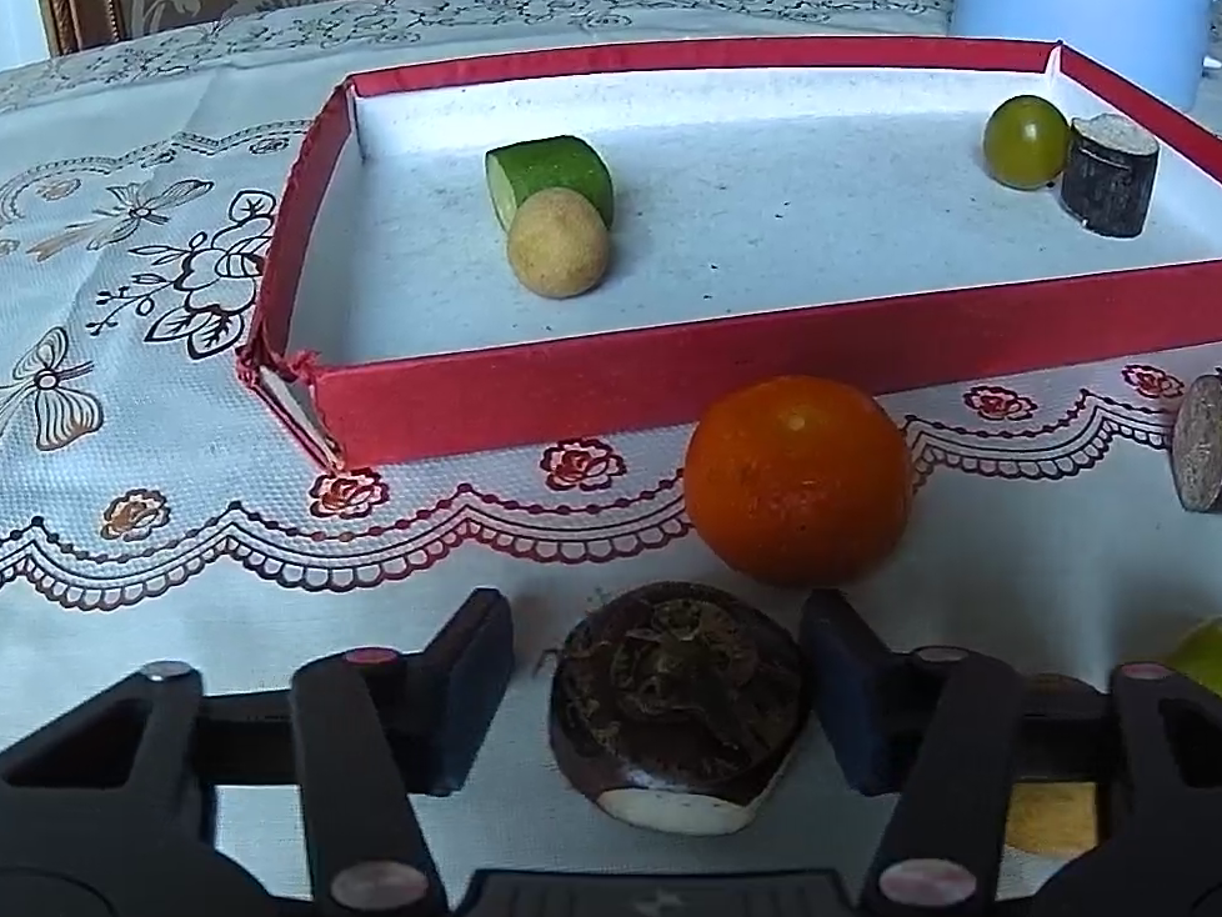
[request] The arm must reach the tan round fruit seen at <556, 245>, starting from the green grape seen at <1028, 133>; which direction across the image is that, left or right?
[A] right
[B] left
[reply] [B]
[request] Pushing it away from the image centre, which direction does the green grape seen at <1028, 133> go: left or right?
[A] right
[B] left
[reply] [A]
